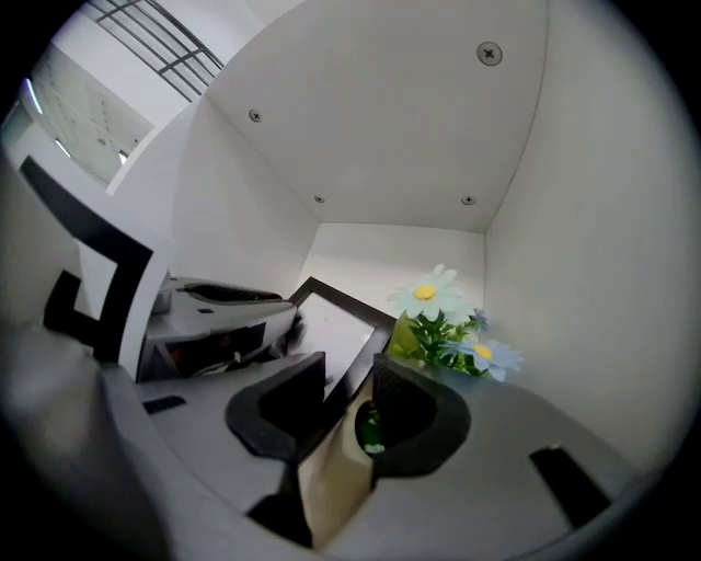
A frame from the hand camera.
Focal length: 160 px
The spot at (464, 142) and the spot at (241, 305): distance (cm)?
approximately 20.0 cm
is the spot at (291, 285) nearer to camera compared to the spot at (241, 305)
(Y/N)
N
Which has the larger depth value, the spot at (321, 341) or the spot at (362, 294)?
the spot at (362, 294)
